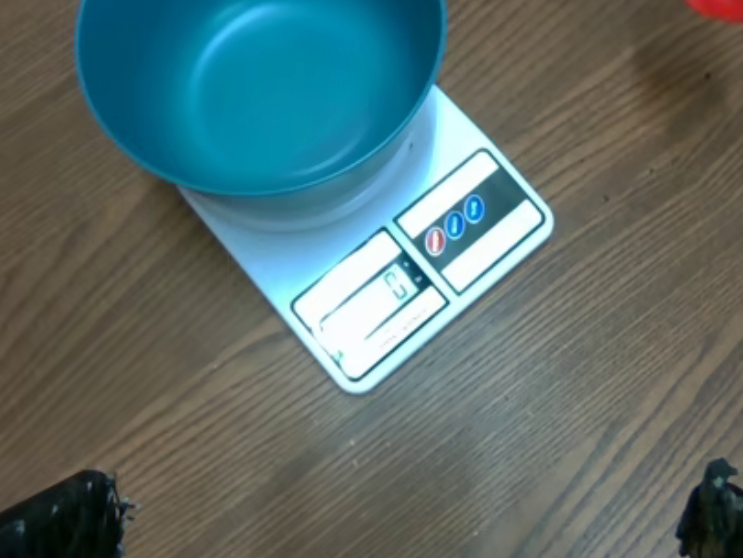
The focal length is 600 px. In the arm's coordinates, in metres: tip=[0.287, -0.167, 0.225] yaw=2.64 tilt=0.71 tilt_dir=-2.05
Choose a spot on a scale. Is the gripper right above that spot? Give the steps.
Scale: at (373, 254)
Where the gripper would land: (414, 467)
Offset right in the picture: about -0.023 m
Offset up in the picture: about 0.113 m
Picture right, in the arm's axes = (cos(yaw), sin(yaw)) = (cos(2.64), sin(2.64)) = (-0.877, 0.481)
Picture up, in the arm's axes = (-sin(yaw), cos(yaw)) = (-0.481, -0.877)
Move = offset right * picture right + offset up * picture up = -0.023 * (-0.877, 0.481) + 0.113 * (-0.481, -0.877) = (-0.034, -0.110) m
New position = tip + move = (0.287, -0.167) + (-0.034, -0.110) = (0.253, -0.277) m
Length of the move = sqrt((-0.034)^2 + (-0.110)^2) = 0.115 m
Lined up (within 0.02 m)? 0.115 >= 0.02, so no
